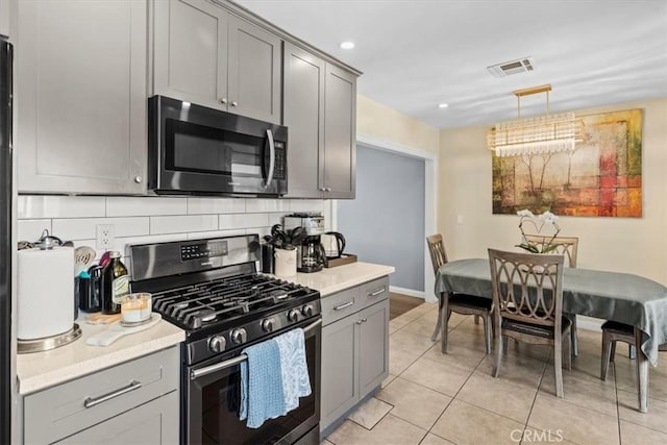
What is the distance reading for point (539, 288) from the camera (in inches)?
103

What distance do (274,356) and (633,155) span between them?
4312 mm

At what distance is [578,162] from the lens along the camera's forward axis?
161 inches

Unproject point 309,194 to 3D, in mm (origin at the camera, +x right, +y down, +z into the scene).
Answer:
(-167, -192, 2416)

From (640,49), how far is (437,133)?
2.70 m

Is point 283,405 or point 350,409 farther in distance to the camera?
point 350,409

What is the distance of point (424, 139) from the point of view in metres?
4.83

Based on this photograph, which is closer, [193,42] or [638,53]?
[193,42]

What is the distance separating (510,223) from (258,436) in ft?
13.4

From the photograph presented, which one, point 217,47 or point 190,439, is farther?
point 217,47

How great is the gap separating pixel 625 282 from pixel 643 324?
0.58 m

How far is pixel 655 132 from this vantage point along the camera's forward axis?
3.70m

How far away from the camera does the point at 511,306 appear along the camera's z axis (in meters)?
2.94

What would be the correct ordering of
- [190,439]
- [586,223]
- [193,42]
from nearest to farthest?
[190,439], [193,42], [586,223]

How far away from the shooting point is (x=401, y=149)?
4.32 m

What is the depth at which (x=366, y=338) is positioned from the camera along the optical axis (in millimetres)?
2369

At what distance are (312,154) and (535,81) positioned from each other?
2.25 meters

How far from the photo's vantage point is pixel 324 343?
2.03 metres

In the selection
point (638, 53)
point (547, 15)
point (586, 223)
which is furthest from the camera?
point (586, 223)

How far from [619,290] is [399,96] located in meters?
2.52

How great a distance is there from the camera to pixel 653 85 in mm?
3285

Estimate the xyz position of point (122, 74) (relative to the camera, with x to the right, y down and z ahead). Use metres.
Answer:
(-0.88, -0.62, 1.48)

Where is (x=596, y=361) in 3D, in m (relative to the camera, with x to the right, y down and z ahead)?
(2.37, 1.25, 3.20)
